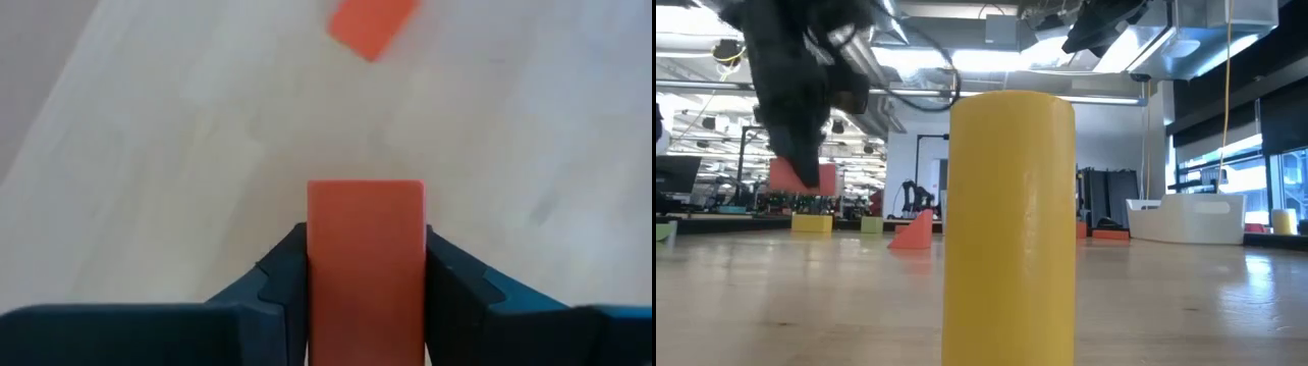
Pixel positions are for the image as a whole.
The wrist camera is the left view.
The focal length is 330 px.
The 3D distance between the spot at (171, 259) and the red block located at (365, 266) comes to 4.3 inches.
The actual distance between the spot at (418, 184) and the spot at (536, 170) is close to 5.2 inches.
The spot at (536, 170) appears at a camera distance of 7.1 inches.
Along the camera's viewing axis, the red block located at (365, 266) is 3.4 inches out.
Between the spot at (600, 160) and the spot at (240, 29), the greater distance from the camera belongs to the spot at (600, 160).
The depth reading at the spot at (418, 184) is 3.4 inches.
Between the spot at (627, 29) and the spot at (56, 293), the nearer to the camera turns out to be the spot at (56, 293).
